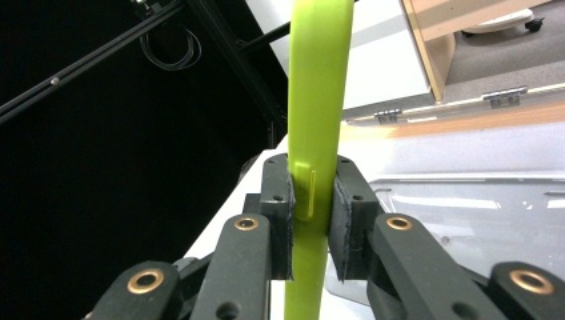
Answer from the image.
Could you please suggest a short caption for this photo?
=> Lime-green object in a gripper
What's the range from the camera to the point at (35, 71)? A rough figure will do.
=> Around 1.0 metres.
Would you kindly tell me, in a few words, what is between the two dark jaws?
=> A long, lime-green object
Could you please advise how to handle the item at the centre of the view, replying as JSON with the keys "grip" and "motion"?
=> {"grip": "firm but gentle, from both sides", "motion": "move slowly and keep its ends clear of nearby surfaces"}
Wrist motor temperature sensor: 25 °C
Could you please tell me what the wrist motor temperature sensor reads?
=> The wrist motor temperature sensor reads 25 °C.
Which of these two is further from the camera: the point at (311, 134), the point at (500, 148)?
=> The point at (500, 148).
